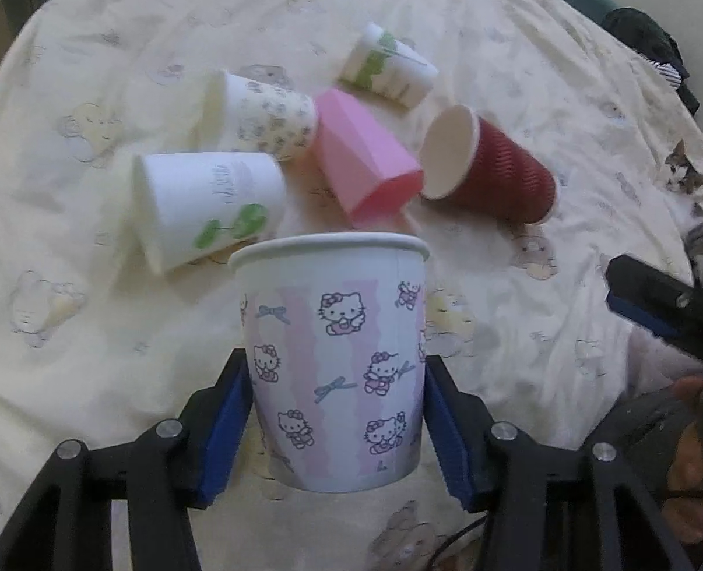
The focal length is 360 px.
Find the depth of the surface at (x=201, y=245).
It's about 17.8 cm away.
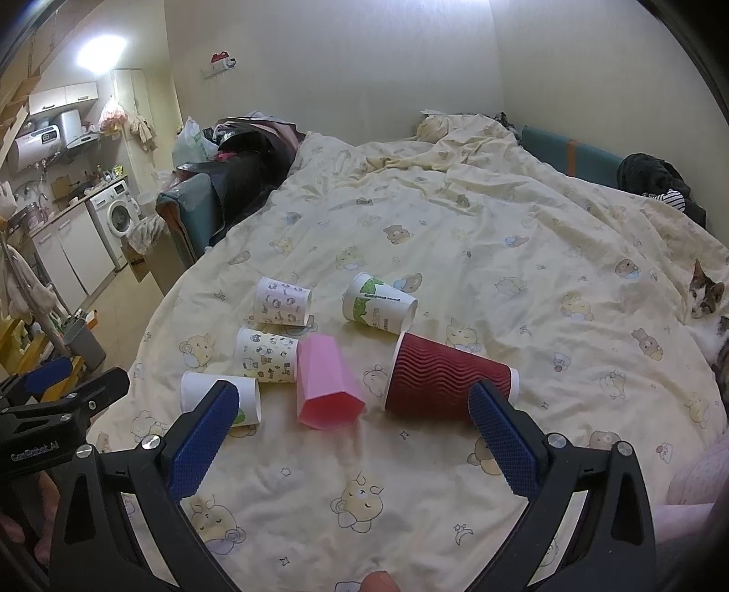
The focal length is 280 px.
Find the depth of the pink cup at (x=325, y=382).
It's about 25.8 cm away.
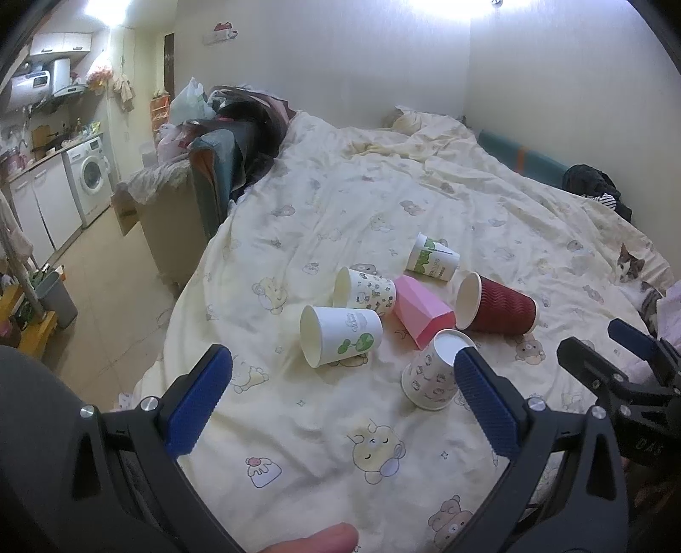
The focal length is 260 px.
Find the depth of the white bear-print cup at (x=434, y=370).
It's about 23.1 cm away.
